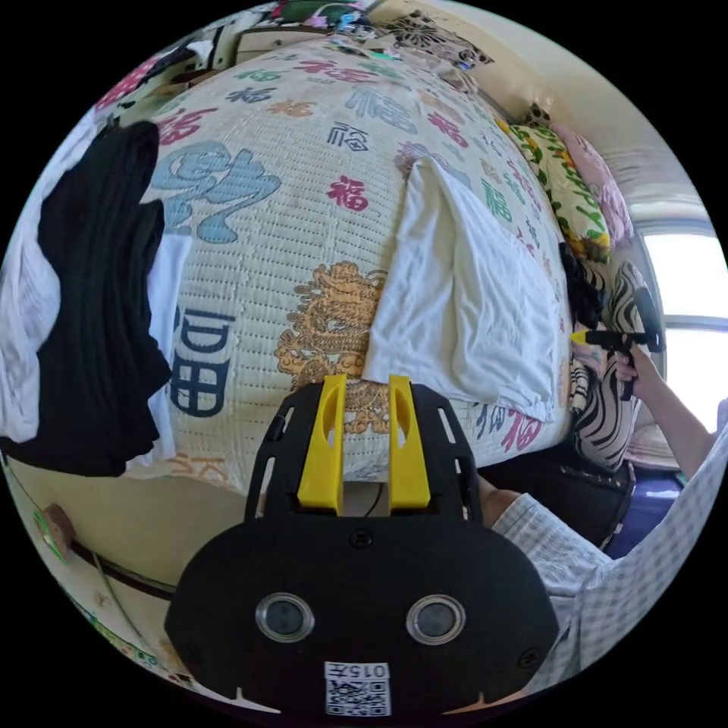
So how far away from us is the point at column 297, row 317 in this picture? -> 193 millimetres from the camera.
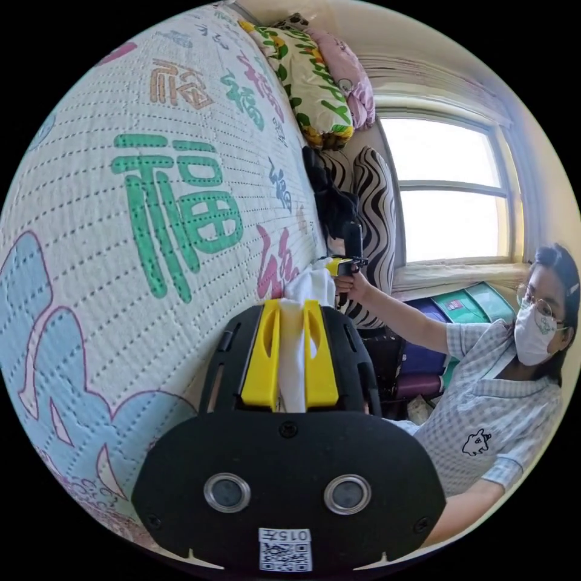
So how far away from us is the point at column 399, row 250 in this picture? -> 1291 millimetres from the camera.
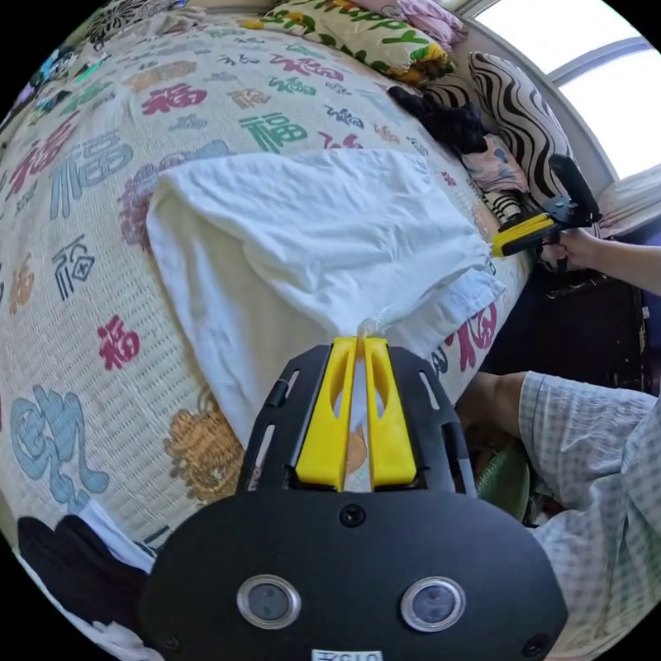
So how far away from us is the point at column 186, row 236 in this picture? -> 224 millimetres from the camera.
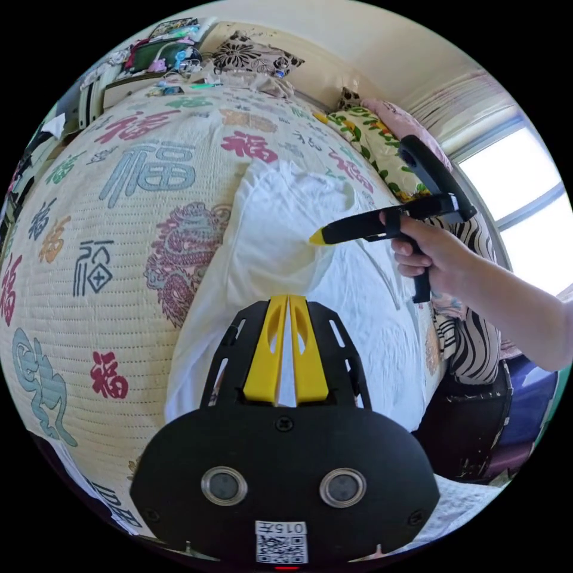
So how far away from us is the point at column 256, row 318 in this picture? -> 99 millimetres from the camera.
